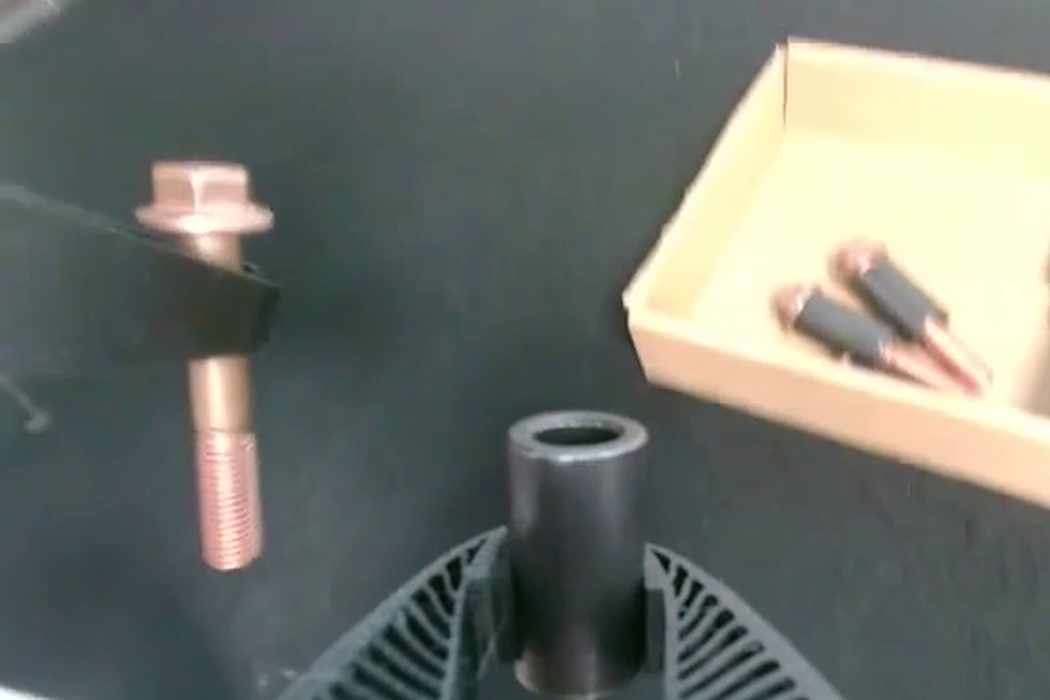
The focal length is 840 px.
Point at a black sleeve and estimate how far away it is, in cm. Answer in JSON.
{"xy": [574, 518], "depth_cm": 11.3}
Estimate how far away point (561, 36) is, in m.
0.463
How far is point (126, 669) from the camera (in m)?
0.309
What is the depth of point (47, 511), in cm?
35.4
